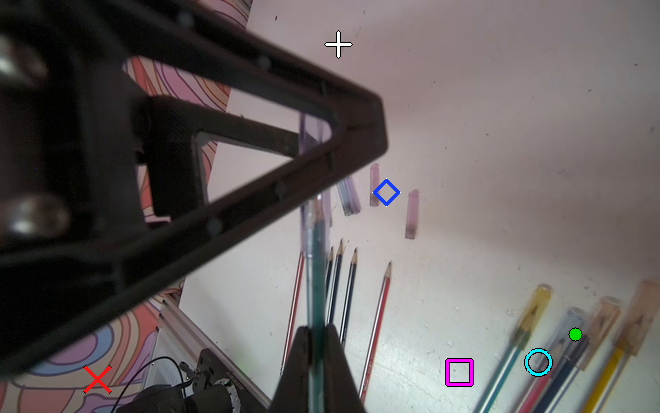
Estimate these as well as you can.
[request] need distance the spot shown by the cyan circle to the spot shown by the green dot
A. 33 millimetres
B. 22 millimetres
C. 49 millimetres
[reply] A. 33 millimetres
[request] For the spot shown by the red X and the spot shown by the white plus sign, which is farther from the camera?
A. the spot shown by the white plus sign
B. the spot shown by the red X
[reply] B. the spot shown by the red X
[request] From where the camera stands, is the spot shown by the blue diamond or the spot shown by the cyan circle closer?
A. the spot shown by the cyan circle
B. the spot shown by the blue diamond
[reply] A. the spot shown by the cyan circle
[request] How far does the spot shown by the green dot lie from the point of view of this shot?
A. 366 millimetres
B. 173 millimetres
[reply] B. 173 millimetres
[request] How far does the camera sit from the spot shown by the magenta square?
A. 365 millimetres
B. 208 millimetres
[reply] B. 208 millimetres
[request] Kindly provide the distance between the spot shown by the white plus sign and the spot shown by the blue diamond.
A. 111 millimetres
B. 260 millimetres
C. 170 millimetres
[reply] B. 260 millimetres
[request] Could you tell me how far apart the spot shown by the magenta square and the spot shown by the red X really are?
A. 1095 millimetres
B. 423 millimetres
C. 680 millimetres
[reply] C. 680 millimetres
